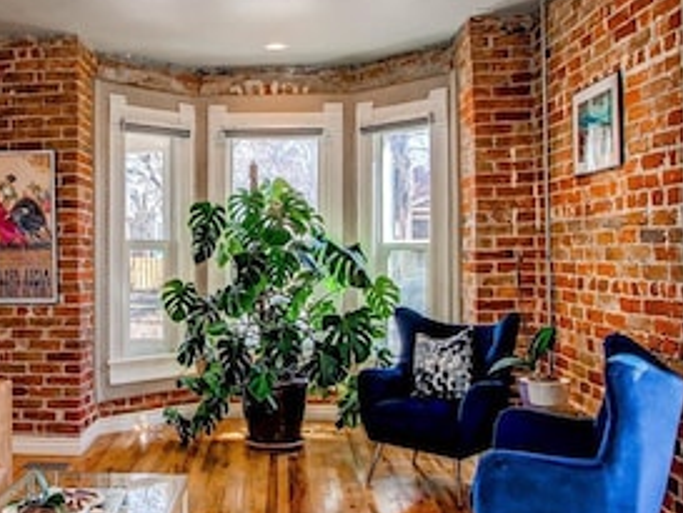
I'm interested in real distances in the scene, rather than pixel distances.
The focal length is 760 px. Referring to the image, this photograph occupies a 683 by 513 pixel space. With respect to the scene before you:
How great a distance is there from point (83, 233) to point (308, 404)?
207 cm

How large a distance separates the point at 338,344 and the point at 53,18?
251 centimetres

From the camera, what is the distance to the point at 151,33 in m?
4.43

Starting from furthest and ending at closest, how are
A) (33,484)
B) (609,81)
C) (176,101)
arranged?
(176,101) > (609,81) > (33,484)

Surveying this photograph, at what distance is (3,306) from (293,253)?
181 centimetres

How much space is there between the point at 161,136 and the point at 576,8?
278 centimetres

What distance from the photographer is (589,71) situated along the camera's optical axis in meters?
3.72

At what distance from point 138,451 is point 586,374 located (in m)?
2.54

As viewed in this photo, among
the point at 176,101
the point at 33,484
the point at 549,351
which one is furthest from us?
the point at 176,101

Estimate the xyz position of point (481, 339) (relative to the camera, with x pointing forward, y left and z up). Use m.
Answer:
(4.14, -0.69, -0.42)

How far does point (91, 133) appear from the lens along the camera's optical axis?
4703 mm

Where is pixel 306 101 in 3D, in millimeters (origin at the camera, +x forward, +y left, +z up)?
(5484, 280, 1122)

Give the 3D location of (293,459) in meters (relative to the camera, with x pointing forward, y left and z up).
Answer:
(4.54, 0.31, -1.20)

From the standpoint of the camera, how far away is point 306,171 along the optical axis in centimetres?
551

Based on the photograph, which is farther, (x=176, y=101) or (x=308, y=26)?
(x=176, y=101)

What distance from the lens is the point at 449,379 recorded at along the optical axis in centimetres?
411

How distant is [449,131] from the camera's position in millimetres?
5020

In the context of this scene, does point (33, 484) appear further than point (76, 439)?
No

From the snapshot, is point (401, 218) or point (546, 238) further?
point (401, 218)

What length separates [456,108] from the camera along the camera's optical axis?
4.93m

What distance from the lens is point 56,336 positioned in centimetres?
440

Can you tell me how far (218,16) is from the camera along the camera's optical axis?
4140 mm

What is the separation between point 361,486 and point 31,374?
205cm
